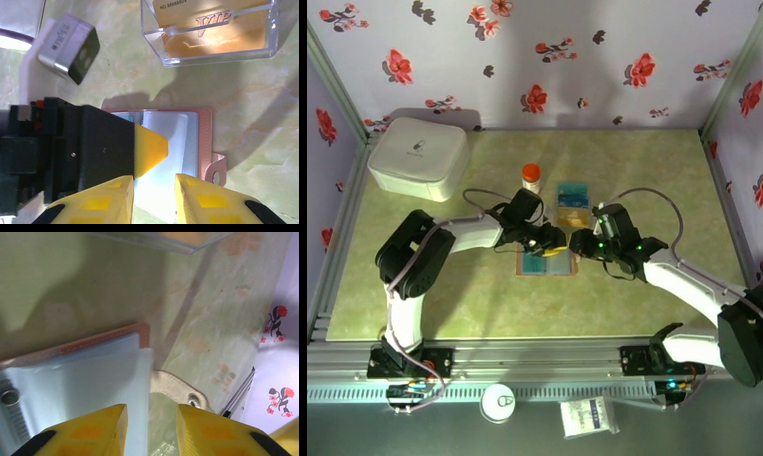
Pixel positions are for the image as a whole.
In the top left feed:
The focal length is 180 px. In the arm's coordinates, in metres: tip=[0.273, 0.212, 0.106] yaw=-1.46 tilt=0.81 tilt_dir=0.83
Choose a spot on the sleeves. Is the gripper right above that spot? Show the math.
Sleeves: pixel (154, 200)
Where the gripper would land: (208, 162)
Offset right in the image ≈ -0.059 m
Offset up in the image ≈ -0.042 m
Image right, in the arm's axes = (cos(yaw), sin(yaw)) = (cos(-1.46), sin(-1.46)) = (0.111, -0.994)
Image up, in the arm's axes = (-sin(yaw), cos(yaw)) = (0.994, 0.111)
Move = offset right × image right + offset up × image up = -0.059 × (0.111, -0.994) + (-0.042) × (0.994, 0.111) = (-0.048, 0.054) m
Goal = tip + move = (0.273, 0.212) + (-0.048, 0.054) = (0.225, 0.266) m
Length of the move = √((-0.048)² + 0.054²) = 0.072 m
Lined up (within 0.02 m)? 0.072 ≥ 0.02, so no
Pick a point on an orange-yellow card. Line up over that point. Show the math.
Orange-yellow card: pixel (210, 30)
Where the gripper would land: (208, 162)
Offset right in the image ≈ 0.016 m
Offset up in the image ≈ 0.113 m
Image right, in the arm's axes = (cos(yaw), sin(yaw)) = (cos(-1.46), sin(-1.46)) = (0.111, -0.994)
Image up, in the arm's axes = (-sin(yaw), cos(yaw)) = (0.994, 0.111)
Move = offset right × image right + offset up × image up = 0.016 × (0.111, -0.994) + 0.113 × (0.994, 0.111) = (0.114, -0.003) m
Goal = tip + move = (0.273, 0.212) + (0.114, -0.003) = (0.387, 0.209) m
Length of the move = √(0.114² + (-0.003)²) = 0.114 m
Lined up already (within 0.02 m)? 0.114 ≥ 0.02, so no
